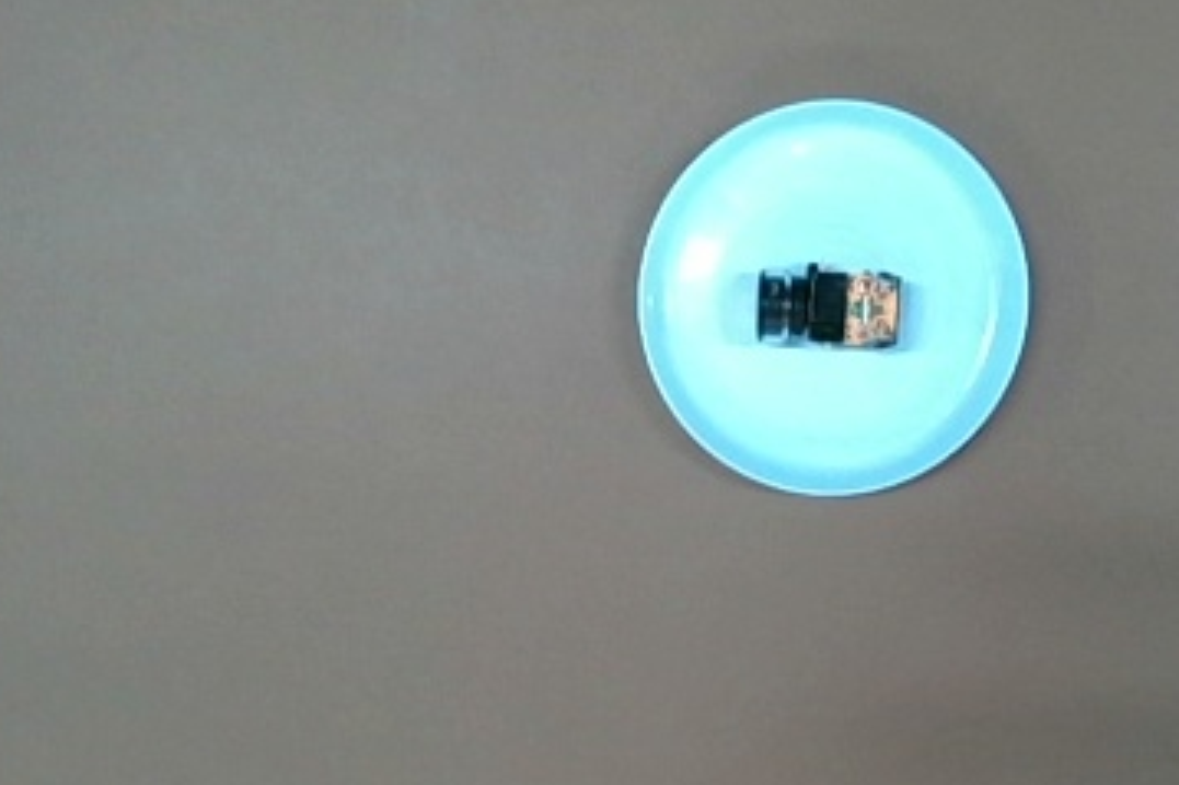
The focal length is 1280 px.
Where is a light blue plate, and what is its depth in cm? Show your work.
Pixel: (852, 185)
Endpoints: (832, 103), (832, 494)
Size in the image = 494 - 103 = 391 px
True size ≈ 18.5 cm
Distance = focal length · true size / size in the image = 1280 · 18.5 / 391 = 60.6 cm
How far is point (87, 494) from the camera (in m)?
0.656
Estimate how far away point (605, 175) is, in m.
0.620
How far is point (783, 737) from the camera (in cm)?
65.9
